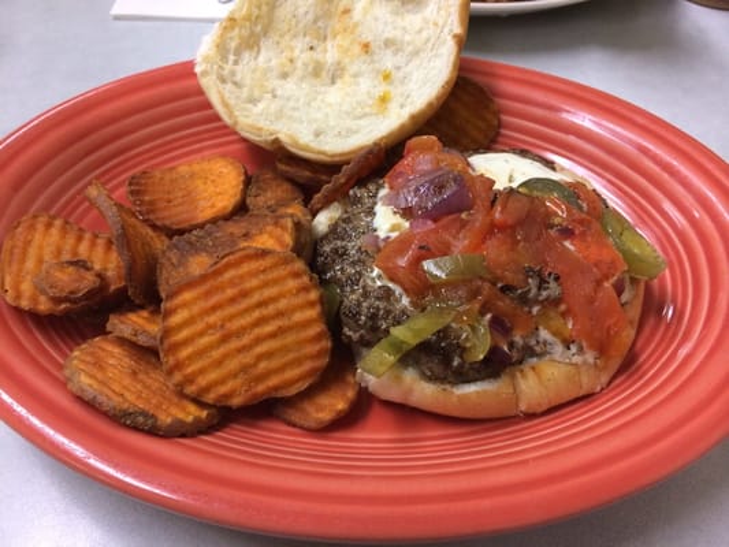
To fit around the crinkle-cut chip at (245, 330), the fingers should spread 2 in.
Physically, the grilled red onion at (431, 194) is about 1 in in length.
The breadth of the hamburger is about 4 in.
From the lens, the hamburger is about 15 in away.
Going straight from the grilled red onion at (431, 194) to the crinkle-cut chip at (245, 330) covers 3 in.
